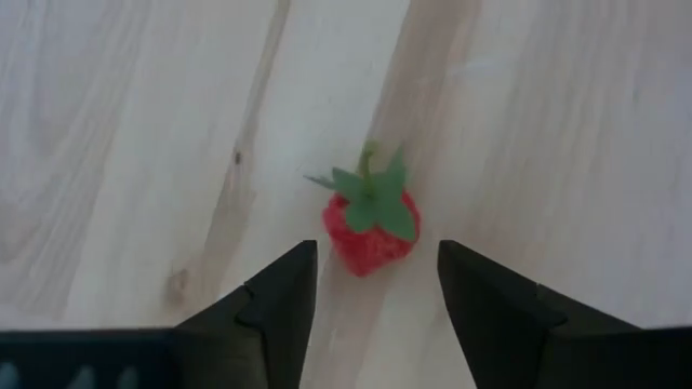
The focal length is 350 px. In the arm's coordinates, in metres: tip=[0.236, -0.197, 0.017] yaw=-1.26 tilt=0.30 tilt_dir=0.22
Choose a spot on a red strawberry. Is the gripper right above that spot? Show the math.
Red strawberry: at (368, 222)
Going straight down, the gripper lands at: (375, 247)
Offset right in the image ~ -0.002 m
Offset up in the image ~ 0.009 m
Image right, in the arm's axes = (cos(yaw), sin(yaw)) = (cos(-1.26), sin(-1.26)) = (0.306, -0.952)
Image up, in the arm's axes = (-sin(yaw), cos(yaw)) = (0.952, 0.306)
Move = offset right * image right + offset up * image up = -0.002 * (0.306, -0.952) + 0.009 * (0.952, 0.306) = (0.008, 0.005) m
New position = tip + move = (0.236, -0.197) + (0.008, 0.005) = (0.244, -0.192) m
Length of the move = sqrt(0.008**2 + 0.005**2) = 0.009 m
Lined up (within 0.02 m)? 0.009 < 0.02, so yes
